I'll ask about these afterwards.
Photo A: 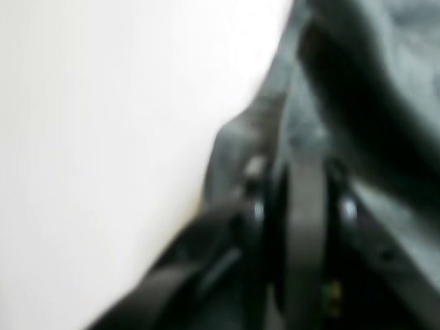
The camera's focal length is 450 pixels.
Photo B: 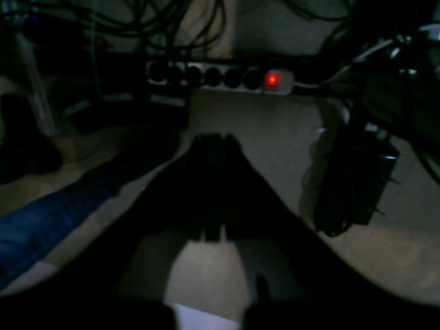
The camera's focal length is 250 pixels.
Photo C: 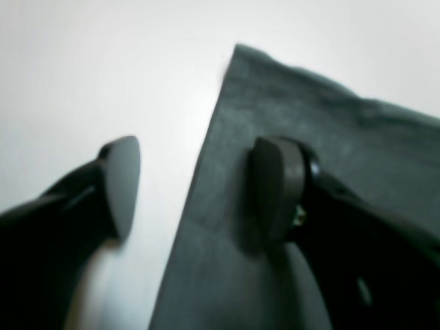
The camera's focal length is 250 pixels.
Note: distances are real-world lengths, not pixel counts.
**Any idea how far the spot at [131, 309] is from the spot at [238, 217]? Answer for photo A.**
3.3 cm

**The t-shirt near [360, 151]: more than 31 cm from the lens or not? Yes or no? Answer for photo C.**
no

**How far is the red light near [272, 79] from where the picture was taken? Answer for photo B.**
48.4 cm

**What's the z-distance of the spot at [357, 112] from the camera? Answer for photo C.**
13.1 cm

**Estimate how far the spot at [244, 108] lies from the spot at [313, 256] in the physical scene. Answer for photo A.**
11.5 cm

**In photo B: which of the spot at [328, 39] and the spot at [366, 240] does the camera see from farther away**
the spot at [366, 240]

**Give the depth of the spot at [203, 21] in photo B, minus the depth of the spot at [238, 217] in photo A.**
43.3 cm

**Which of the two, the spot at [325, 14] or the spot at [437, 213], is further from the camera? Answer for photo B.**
the spot at [437, 213]

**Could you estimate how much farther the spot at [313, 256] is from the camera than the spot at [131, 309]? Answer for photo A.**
2.4 cm

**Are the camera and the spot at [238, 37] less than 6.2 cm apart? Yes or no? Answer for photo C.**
no

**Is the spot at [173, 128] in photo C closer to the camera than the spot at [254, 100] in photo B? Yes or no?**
yes

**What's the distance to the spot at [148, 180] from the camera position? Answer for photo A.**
20.5 cm

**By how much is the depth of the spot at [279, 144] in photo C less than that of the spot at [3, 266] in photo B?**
39.3 cm

